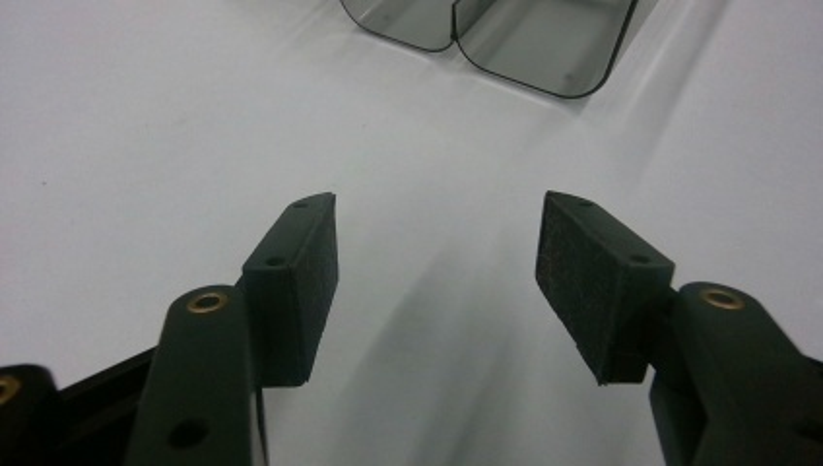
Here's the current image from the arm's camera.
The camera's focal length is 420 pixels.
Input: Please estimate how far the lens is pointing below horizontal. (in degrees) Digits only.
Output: 59
